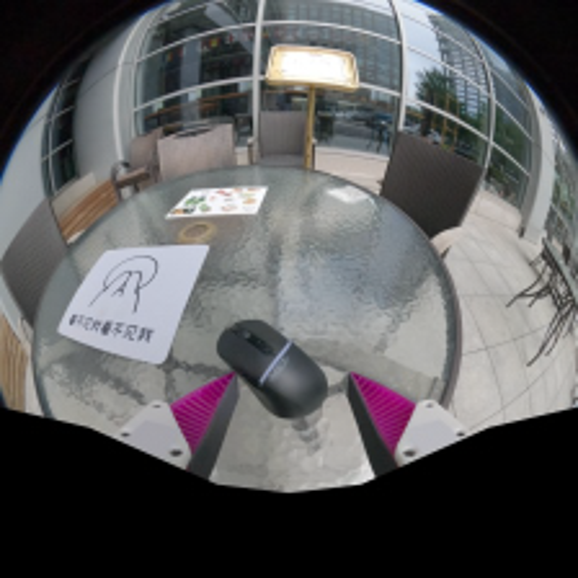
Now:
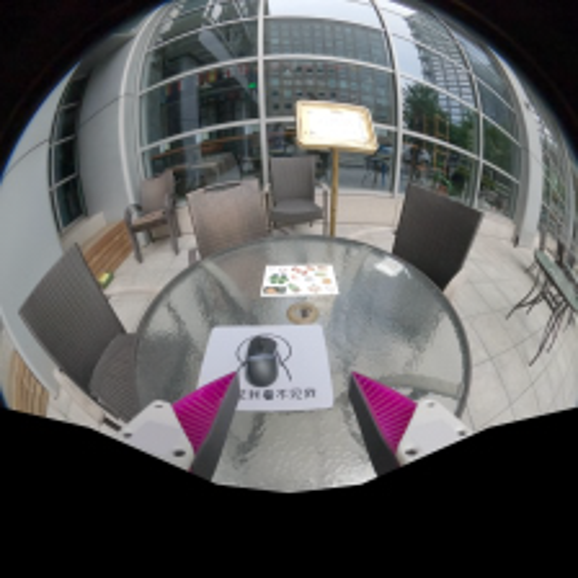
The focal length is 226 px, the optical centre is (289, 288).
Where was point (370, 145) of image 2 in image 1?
[351, 84]
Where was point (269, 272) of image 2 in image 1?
[190, 195]
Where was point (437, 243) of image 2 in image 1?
[430, 197]
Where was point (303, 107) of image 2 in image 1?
[278, 51]
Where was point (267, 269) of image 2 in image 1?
[189, 193]
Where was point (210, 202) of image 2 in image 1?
[179, 148]
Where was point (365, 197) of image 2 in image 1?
[362, 159]
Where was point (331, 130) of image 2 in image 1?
[306, 69]
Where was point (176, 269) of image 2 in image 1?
hidden
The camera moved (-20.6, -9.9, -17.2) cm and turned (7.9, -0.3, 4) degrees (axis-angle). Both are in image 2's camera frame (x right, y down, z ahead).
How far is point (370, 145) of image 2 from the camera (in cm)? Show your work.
In image 1: (351, 84)
Lens distortion: too large to triangulate
Depth ≈ 97.3 cm
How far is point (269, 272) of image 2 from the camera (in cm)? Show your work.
In image 1: (190, 195)
Lens distortion: too large to triangulate
Depth ≈ 71.7 cm
